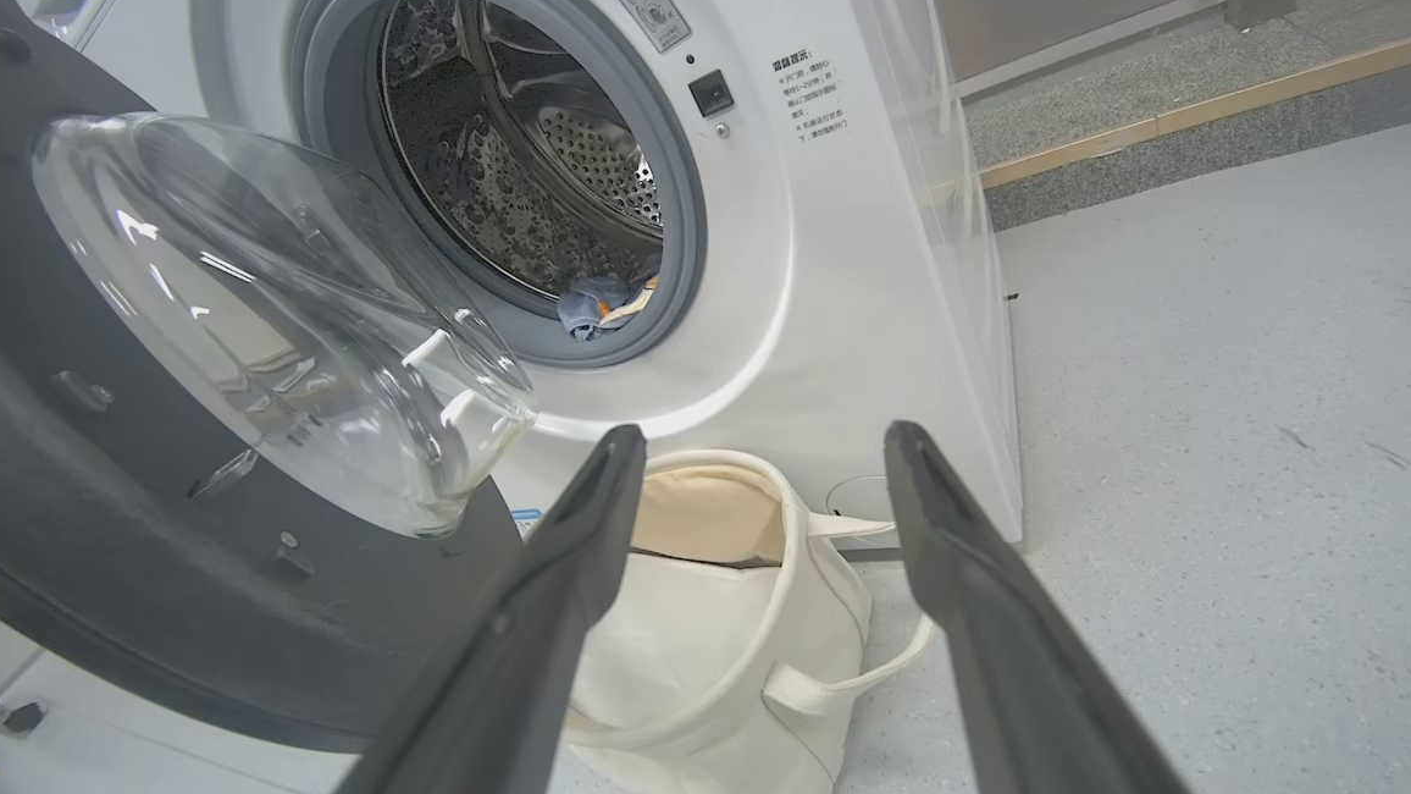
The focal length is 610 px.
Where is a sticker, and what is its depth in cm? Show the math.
Pixel: (803, 72)
Edge pixels: (798, 52), (827, 136)
Apparent size = √((827 − 798)² + (136 − 52)²) = 89 px
Real size ≈ 4.7 cm
Distance from the camera = focal length × real size / apparent size = 610 × 4.7 / 89 = 32.2 cm
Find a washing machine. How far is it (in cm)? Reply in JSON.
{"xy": [636, 100], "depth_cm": 37.5}
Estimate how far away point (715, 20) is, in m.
0.34
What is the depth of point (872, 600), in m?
0.57
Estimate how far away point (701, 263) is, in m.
0.46
